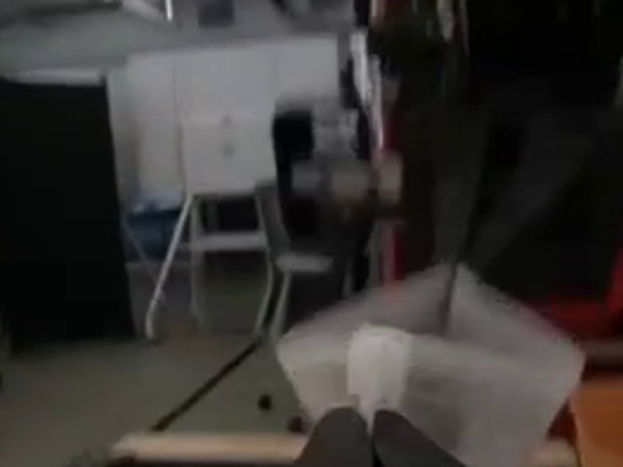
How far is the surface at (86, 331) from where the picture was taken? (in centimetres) 449.2 centimetres.
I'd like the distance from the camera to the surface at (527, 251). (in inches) 8.8 inches.
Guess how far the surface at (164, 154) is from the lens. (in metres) 4.846 metres.
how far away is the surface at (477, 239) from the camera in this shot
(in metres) 0.219 metres.
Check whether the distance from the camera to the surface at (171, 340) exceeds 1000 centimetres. No.
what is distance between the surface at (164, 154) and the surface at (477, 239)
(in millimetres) 4753 millimetres.
